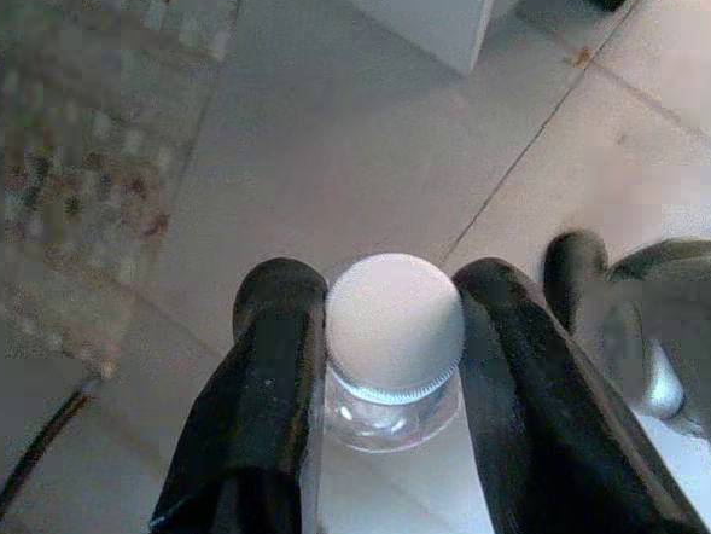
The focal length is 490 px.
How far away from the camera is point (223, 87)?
65.2 centimetres

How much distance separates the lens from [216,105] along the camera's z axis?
659 millimetres

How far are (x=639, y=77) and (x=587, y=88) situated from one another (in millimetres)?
56

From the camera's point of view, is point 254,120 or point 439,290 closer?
point 439,290

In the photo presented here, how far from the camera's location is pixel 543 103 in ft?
1.863

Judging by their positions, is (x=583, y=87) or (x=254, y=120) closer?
(x=583, y=87)

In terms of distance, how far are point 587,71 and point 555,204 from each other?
0.505ft

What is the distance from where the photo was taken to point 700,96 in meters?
0.537

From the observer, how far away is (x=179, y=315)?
0.733m

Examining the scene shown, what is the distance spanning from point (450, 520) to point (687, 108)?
599 mm

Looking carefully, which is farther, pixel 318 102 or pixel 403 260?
pixel 318 102

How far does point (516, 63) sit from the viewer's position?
56.7 centimetres

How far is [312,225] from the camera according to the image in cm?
65.4

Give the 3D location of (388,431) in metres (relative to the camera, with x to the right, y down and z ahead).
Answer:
(0.007, 0.038, 0.113)

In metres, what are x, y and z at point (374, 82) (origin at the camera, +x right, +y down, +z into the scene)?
(0.024, -0.229, 0.605)

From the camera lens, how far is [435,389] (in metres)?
0.093

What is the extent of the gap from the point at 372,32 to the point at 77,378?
70.1 cm

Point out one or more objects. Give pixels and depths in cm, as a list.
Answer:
- white screw cap (395,315): 9.0 cm
